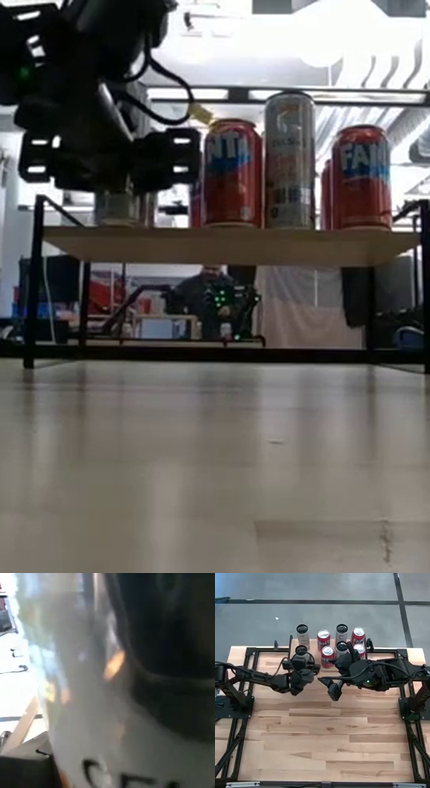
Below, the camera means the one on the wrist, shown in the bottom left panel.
The gripper is lined up with the white can at <132, 710> once it moves 0.008 m to the left and 0.032 m up.
